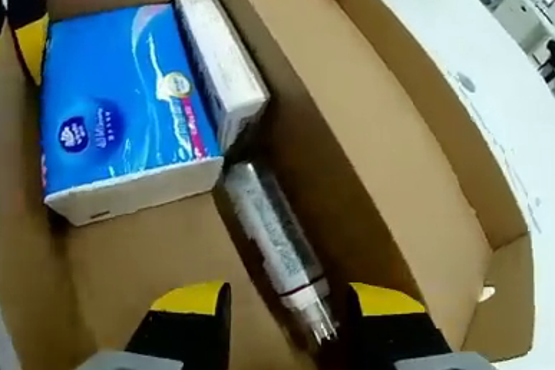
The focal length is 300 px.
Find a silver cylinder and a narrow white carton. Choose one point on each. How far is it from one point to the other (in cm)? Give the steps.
Silver cylinder: at (278, 238), depth ≈ 16.2 cm
Narrow white carton: at (221, 66), depth ≈ 16.7 cm
Offset across the image ≈ 10.2 cm
Depth offset = 16.7 - 16.2 = 0.5 cm
Distance = √(offset across the image² + depth offset²) = √(10.2² + 0.5²) = 10.2 cm
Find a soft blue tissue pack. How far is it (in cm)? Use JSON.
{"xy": [116, 109], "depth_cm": 14.0}
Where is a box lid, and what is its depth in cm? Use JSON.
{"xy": [410, 145], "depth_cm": 18.5}
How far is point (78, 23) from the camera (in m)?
0.161
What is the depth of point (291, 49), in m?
0.158
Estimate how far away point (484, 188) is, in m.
0.202
